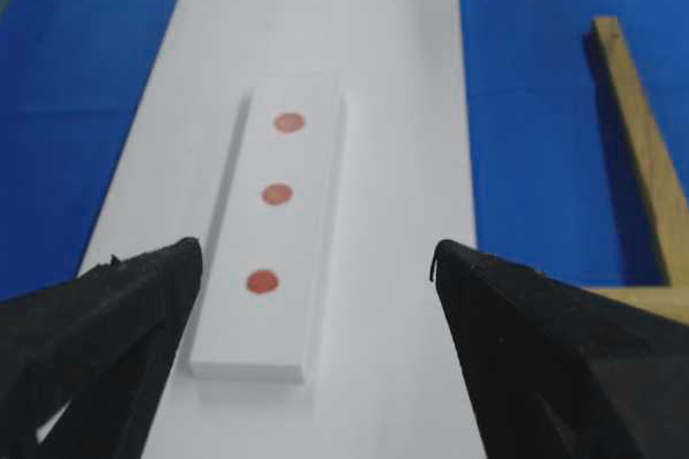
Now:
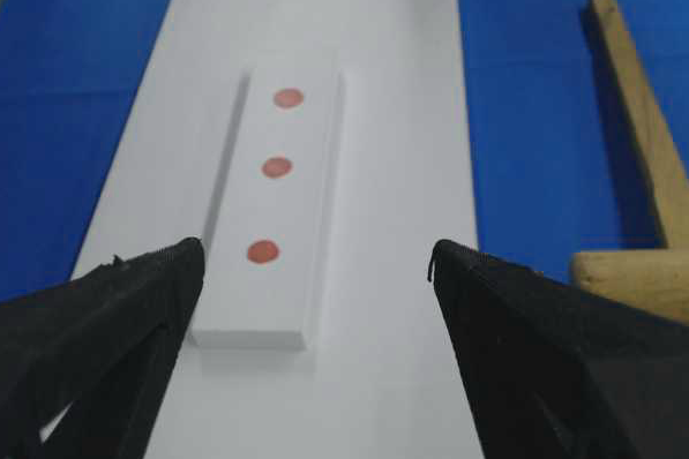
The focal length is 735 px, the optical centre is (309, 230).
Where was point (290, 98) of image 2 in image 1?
[291, 123]
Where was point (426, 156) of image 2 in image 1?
[427, 183]
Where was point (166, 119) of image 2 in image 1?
[166, 140]
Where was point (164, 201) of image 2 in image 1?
[163, 225]
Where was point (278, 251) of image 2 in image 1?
[278, 281]
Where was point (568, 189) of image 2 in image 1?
[569, 221]
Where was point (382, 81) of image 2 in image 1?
[384, 105]
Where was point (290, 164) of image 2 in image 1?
[290, 191]
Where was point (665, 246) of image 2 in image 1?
[667, 283]
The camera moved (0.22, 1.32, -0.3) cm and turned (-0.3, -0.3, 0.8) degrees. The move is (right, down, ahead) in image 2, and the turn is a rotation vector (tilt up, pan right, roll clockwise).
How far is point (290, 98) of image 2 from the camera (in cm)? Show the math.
Same point in image 1: (291, 123)
Lens distortion: small
With the camera's turn undone = (291, 123) rotated by (0.3, 0.3, -0.8) degrees = (293, 119)
Parallax in y = 119 - 98 = 21 px
Pixels from centre = 119 - 230 = -111 px
Depth = (focal length · move down - pixels from centre · move ahead) / parallax = (735 · 1.32 - (-111) · (-0.3)) / 21 = (970.2 - 33.3) / 21 = 936.9 / 21 = 44.6 cm
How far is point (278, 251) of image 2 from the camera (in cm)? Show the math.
Same point in image 1: (278, 281)
Lens distortion: small
With the camera's turn undone = (278, 281) rotated by (0.3, 0.3, -0.8) degrees = (283, 278)
Parallax in y = 278 - 251 = 27 px
Pixels from centre = 278 - 230 = 48 px
Depth = (focal length · move down - pixels from centre · move ahead) / parallax = (735 · 1.32 - 48 · (-0.3)) / 27 = (970.2 - (-14.4)) / 27 = 984.6 / 27 = 36.5 cm
